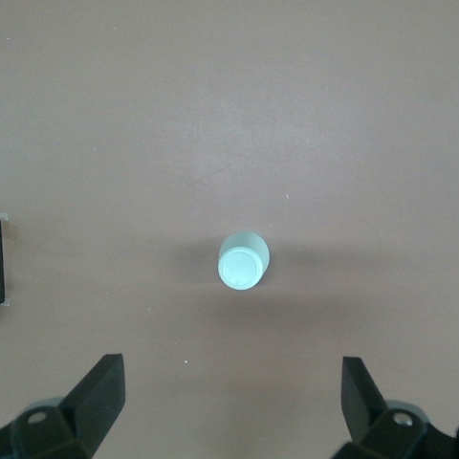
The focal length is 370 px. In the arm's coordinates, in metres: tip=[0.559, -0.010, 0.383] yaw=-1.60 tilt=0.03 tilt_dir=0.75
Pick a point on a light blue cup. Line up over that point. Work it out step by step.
Light blue cup: at (245, 252)
Spot straight below the gripper: (256, 255)
Error right in the picture ≈ -0.013 m
Error up in the picture ≈ 0.005 m
Picture right, in the arm's axes = (cos(yaw), sin(yaw)) = (cos(-1.60), sin(-1.60)) = (-0.029, -1.000)
Picture up, in the arm's axes = (-sin(yaw), cos(yaw)) = (1.000, -0.029)
Move = error right × picture right + error up × picture up = -0.013 × (-0.029, -1.000) + 0.005 × (1.000, -0.029) = (0.005, 0.013) m
New position = tip + move = (0.559, -0.010) + (0.005, 0.013) = (0.564, 0.003) m
Length of the move = √(0.005² + 0.013²) = 0.014 m
Lined up before moving (within 0.02 m)? 0.014 < 0.02, so yes
